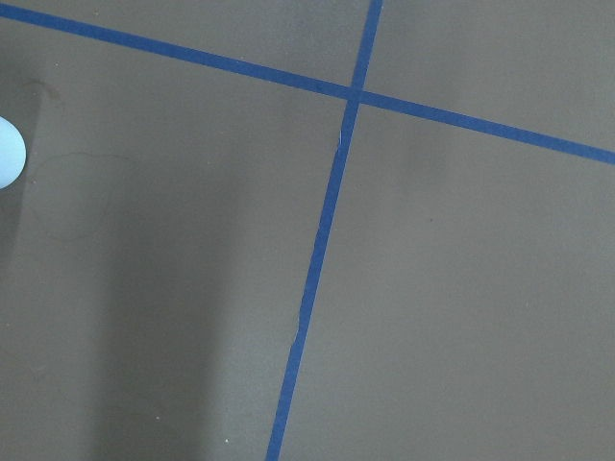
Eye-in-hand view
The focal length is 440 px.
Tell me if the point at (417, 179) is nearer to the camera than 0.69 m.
yes
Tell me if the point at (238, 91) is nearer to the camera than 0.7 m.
yes
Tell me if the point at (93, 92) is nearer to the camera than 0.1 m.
no
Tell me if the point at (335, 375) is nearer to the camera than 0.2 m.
no
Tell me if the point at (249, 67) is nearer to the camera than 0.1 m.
no
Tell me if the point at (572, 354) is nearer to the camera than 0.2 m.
no
